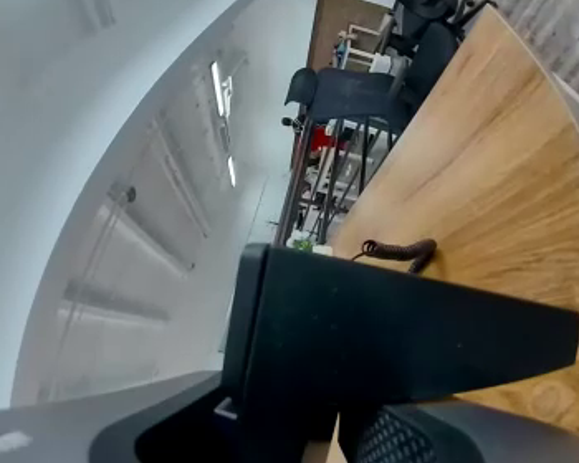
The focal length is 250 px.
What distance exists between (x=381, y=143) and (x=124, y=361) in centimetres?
583.9

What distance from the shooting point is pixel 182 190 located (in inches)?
203.15

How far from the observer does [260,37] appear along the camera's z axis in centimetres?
422.5

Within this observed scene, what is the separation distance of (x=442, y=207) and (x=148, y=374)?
7.140 m

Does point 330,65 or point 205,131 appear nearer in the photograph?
point 330,65

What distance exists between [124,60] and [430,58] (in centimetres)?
229.2

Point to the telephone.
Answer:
[392,326]

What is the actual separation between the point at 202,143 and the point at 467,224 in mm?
6000

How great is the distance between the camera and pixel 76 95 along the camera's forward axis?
60.03 inches

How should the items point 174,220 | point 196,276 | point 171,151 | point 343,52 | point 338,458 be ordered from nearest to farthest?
point 338,458
point 343,52
point 171,151
point 174,220
point 196,276

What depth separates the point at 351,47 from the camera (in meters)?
3.848

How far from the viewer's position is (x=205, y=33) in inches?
77.98

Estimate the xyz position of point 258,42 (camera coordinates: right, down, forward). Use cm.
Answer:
(-58.2, -372.5, 431.0)

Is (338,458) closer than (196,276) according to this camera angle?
Yes

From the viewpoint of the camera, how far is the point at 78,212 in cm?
119.4

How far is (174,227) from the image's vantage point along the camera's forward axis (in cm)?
541.7

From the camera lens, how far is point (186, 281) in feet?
21.142

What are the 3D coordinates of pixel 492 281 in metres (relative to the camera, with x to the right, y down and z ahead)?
(0.170, 0.039, 0.173)
